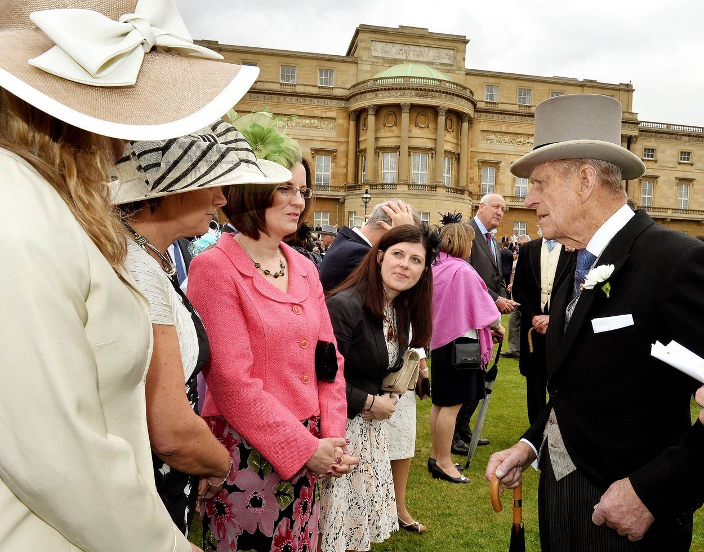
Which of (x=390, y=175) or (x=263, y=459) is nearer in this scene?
(x=263, y=459)

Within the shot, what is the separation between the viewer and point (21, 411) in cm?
79

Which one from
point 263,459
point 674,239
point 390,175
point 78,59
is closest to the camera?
point 78,59

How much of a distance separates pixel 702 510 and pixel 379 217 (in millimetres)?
3679

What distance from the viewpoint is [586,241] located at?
7.02 ft

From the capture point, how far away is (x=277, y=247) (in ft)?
8.18

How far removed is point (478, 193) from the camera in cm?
3591

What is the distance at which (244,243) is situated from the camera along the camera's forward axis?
2361 millimetres

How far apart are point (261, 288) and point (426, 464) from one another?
3.60 meters

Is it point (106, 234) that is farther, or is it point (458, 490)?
point (458, 490)

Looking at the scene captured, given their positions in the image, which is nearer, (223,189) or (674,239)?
(674,239)

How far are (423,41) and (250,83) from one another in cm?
4039

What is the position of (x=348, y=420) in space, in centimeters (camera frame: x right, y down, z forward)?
(-2, 85, 297)

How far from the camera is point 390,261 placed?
3234mm

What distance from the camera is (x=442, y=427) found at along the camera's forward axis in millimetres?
4684

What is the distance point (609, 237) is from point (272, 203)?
1.44 m

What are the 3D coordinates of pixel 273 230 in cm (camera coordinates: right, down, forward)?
(-37, -21, 236)

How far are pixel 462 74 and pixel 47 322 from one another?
4172 cm

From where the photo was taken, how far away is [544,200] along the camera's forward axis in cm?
225

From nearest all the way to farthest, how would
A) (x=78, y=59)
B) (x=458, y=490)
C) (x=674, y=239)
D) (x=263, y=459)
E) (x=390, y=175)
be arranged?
1. (x=78, y=59)
2. (x=674, y=239)
3. (x=263, y=459)
4. (x=458, y=490)
5. (x=390, y=175)

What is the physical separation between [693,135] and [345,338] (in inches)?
1848

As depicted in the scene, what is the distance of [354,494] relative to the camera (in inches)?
115

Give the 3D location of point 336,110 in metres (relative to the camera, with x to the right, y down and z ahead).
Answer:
(-1.07, -11.41, 34.81)
